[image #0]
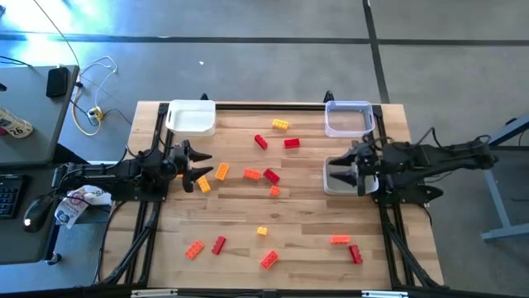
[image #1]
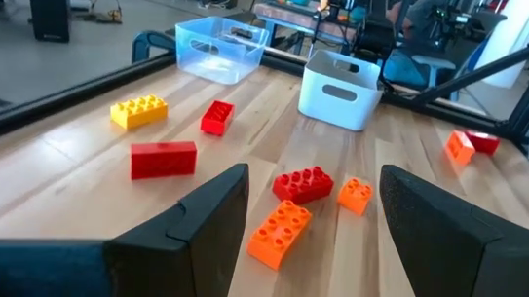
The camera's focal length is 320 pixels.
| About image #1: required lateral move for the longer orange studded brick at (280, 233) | Left. |
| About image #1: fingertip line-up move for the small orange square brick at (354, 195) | Right: 5.9 cm, down: 13.7 cm. |
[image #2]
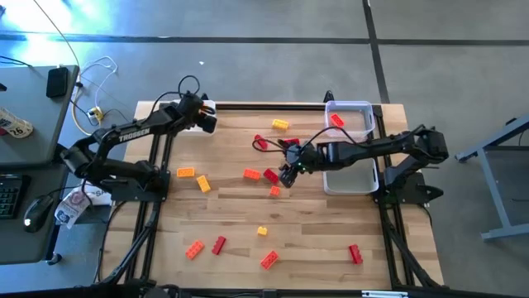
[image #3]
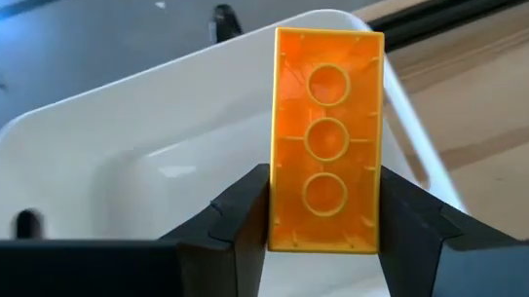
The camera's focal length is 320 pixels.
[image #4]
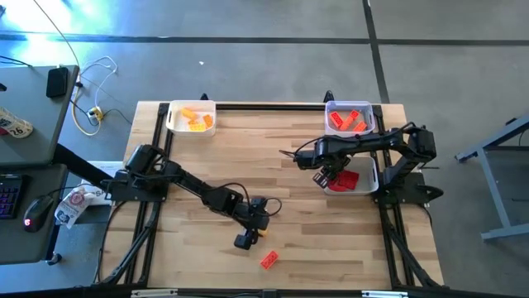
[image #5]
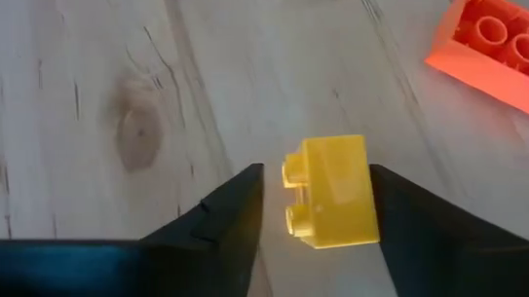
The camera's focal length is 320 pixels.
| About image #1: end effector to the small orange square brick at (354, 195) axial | 20.7 cm. |
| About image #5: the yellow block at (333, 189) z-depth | 9.2 cm. |
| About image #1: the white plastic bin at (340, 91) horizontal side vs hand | Right. |
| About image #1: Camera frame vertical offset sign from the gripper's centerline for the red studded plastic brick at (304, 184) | Down. |
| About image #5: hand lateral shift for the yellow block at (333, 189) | Right: 0.2 cm. |
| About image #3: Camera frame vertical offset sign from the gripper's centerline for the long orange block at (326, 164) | Up. |
